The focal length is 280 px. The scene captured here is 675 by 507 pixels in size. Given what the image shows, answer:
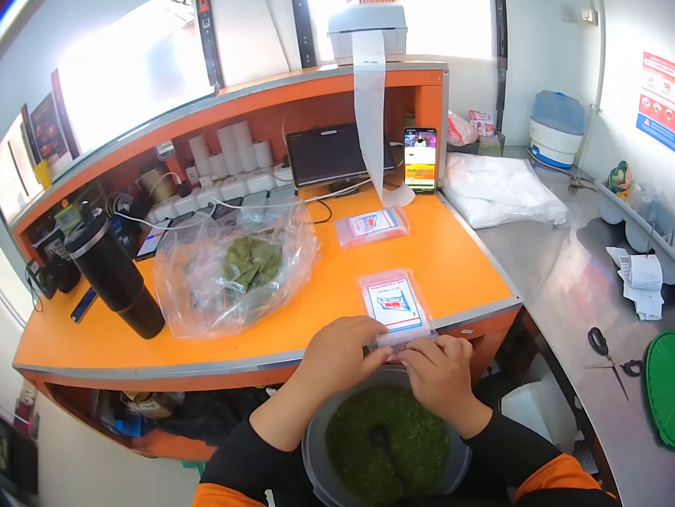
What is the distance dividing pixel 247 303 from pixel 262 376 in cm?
11.1

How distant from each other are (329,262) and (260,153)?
1.642ft

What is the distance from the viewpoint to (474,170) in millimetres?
635

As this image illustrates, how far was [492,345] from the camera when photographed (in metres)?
0.439

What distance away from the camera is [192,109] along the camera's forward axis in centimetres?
45.6

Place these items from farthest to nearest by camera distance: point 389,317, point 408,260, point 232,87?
point 232,87 → point 408,260 → point 389,317

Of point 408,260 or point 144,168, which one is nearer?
point 408,260

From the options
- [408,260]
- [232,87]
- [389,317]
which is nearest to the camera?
[389,317]

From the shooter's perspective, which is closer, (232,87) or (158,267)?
(158,267)

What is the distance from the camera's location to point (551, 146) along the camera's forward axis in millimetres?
776

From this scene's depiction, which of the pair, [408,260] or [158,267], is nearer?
[158,267]

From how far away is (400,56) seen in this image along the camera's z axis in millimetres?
490

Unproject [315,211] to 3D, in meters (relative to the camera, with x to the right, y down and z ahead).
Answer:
(-0.050, -0.093, 0.610)

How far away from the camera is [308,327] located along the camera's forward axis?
16.12 inches

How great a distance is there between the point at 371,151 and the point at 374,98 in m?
0.113

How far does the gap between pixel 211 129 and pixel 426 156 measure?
632 mm

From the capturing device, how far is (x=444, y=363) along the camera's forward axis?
0.299 metres

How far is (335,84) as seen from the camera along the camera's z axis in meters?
0.506

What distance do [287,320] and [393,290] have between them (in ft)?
0.543

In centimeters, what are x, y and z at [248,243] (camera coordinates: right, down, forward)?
(-15.5, -1.8, 46.5)

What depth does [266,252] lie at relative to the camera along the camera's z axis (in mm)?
455

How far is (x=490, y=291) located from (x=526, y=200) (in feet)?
1.015

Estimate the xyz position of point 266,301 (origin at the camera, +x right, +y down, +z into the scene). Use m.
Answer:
(-0.106, 0.070, 0.401)
